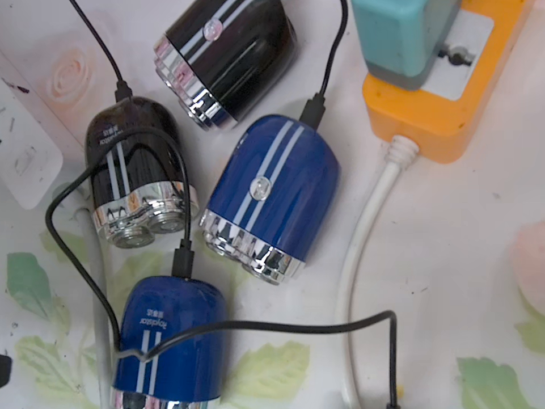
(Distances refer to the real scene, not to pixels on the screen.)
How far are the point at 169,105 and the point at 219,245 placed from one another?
10.3 cm

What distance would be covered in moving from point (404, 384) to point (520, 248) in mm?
80

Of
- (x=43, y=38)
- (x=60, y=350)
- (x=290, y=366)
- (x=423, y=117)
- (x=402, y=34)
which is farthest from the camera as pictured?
(x=43, y=38)

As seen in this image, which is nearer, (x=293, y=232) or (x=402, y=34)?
(x=402, y=34)

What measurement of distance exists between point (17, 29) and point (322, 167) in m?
0.26

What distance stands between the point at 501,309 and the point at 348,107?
0.394 ft

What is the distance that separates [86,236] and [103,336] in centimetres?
6.0

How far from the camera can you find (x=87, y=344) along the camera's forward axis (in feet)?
0.80

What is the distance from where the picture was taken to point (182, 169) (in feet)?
0.71

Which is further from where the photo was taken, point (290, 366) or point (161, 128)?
point (161, 128)

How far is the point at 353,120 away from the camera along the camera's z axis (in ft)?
0.66

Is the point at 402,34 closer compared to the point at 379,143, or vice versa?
the point at 402,34

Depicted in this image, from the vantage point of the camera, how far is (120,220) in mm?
212

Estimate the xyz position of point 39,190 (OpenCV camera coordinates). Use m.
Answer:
(-0.130, -0.005, 0.247)

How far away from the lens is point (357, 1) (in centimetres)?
13.3

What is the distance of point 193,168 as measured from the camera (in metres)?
0.24

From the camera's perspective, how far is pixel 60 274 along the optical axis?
0.860ft

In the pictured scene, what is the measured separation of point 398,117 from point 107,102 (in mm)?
191

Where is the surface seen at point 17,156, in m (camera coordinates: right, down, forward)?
(-0.147, -0.023, 0.258)

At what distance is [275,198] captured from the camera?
0.18 m

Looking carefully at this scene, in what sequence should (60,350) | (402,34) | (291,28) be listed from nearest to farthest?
(402,34), (291,28), (60,350)

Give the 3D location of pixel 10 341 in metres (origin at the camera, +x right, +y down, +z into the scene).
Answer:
(-0.169, 0.086, 0.269)

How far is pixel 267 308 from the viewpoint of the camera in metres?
0.20
